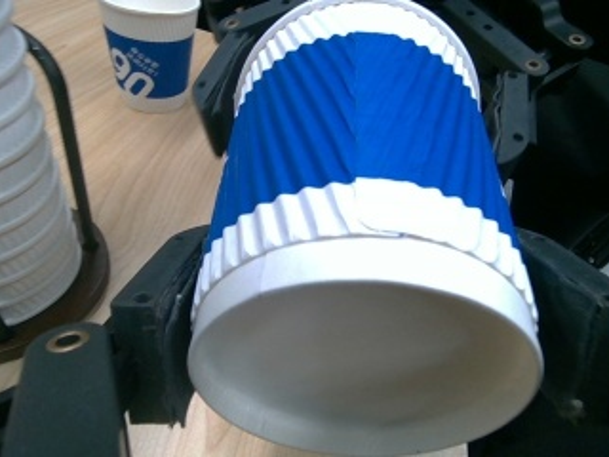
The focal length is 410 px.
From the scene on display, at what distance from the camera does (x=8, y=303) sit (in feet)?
0.62

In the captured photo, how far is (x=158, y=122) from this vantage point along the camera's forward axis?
36.3 cm

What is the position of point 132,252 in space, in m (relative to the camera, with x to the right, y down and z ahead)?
(-0.108, 0.015, 0.260)

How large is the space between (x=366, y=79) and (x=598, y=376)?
62 millimetres

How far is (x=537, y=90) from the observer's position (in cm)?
13.9

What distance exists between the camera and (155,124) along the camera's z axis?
0.36m

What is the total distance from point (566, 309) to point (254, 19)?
13.2 centimetres

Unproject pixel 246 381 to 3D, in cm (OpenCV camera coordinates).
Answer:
(-1.0, 2.7, 7.4)

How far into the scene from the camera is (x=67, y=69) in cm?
39.1

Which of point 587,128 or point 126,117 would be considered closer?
point 587,128

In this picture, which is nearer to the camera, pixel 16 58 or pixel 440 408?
pixel 440 408

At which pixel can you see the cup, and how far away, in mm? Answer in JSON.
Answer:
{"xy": [362, 191], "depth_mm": 58}

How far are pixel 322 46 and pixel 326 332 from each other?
5.6cm

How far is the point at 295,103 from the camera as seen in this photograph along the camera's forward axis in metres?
0.07

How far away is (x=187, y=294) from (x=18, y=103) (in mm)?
127

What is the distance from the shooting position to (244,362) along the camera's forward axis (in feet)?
0.23

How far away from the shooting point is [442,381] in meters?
0.07
